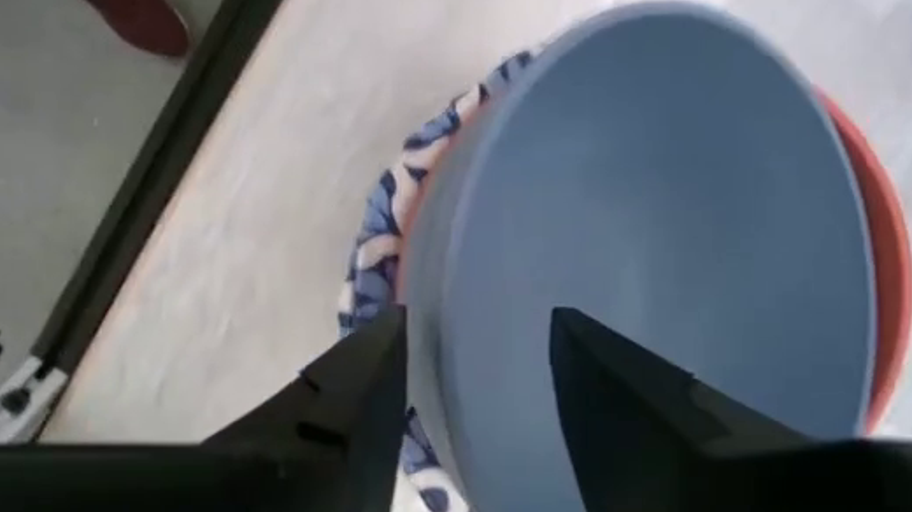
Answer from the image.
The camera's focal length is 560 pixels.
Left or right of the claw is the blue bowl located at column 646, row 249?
Right
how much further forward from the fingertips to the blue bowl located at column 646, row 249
3.2 inches
